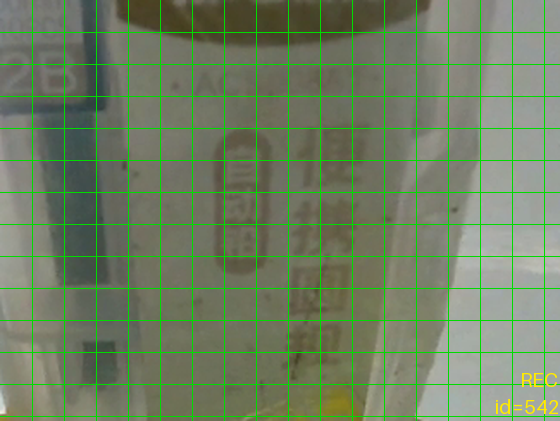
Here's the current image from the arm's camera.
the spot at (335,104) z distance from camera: 69 millimeters
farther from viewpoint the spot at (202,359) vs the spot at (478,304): the spot at (478,304)
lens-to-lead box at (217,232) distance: 72 millimeters
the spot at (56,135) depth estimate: 68 millimeters
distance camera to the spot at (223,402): 80 millimeters
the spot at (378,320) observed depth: 81 millimeters
